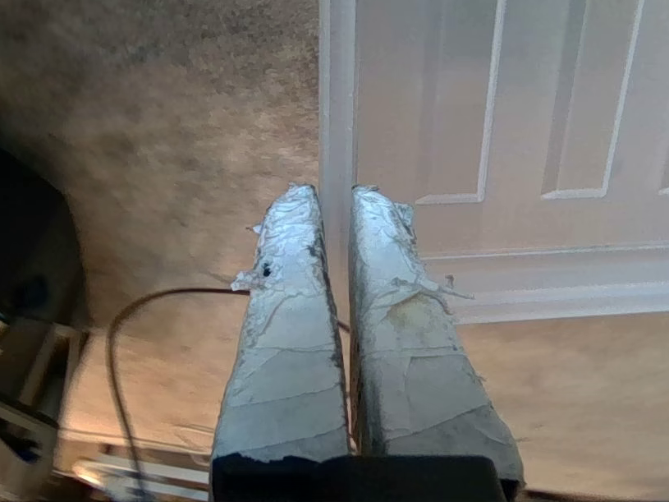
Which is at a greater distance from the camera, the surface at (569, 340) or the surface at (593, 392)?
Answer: Given the surface at (569, 340) and the surface at (593, 392), the farther one from the lens is the surface at (593, 392).
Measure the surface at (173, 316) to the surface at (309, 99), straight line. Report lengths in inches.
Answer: distance from the surface at (173, 316) to the surface at (309, 99) is roughly 16.1 inches
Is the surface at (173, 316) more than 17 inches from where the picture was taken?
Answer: yes
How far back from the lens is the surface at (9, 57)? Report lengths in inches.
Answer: The surface at (9, 57) sits 14.2 inches from the camera.
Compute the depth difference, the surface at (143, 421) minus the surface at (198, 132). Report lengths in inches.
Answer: The distance from the camera to the surface at (143, 421) exceeds that to the surface at (198, 132) by 24.2 inches.
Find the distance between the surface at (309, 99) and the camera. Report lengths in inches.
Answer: The distance between the camera and the surface at (309, 99) comes out to 14.8 inches.
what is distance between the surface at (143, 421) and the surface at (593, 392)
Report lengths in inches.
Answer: The actual distance between the surface at (143, 421) and the surface at (593, 392) is close to 31.1 inches.
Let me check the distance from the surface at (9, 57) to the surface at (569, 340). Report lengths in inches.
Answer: distance from the surface at (9, 57) to the surface at (569, 340) is roughly 24.8 inches
